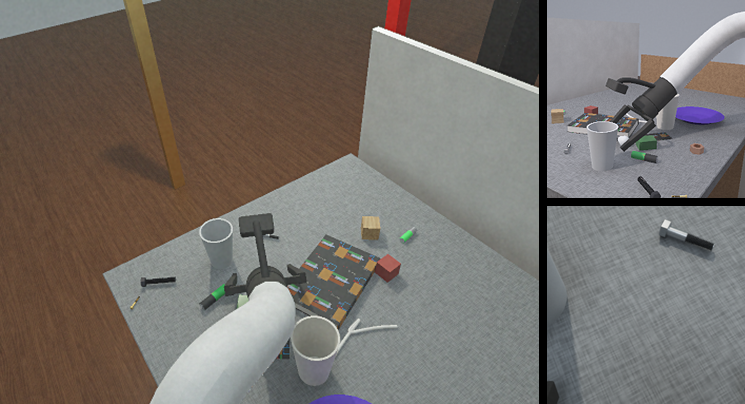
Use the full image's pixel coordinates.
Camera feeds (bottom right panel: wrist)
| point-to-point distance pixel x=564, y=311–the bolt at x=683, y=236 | 11 cm |
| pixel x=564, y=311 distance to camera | 17 cm |
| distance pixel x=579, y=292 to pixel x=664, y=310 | 6 cm |
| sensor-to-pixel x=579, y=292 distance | 17 cm |
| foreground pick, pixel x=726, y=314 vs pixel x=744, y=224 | Pixel x=726, y=314 |
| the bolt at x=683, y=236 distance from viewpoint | 18 cm |
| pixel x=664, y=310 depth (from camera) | 17 cm |
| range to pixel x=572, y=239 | 19 cm |
